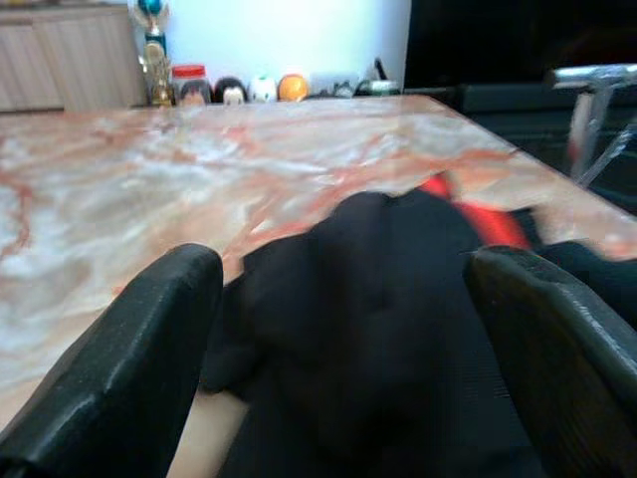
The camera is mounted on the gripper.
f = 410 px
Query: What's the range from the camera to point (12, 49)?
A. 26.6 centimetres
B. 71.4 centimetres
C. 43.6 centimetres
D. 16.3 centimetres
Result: B.
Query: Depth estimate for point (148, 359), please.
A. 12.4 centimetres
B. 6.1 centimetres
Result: B.
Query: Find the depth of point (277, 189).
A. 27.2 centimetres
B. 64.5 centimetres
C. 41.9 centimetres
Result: C.
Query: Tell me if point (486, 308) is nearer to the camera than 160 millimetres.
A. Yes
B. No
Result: A.
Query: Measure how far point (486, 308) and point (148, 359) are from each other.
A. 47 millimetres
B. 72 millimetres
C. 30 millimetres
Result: B.
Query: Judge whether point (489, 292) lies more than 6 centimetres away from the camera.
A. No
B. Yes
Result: B.
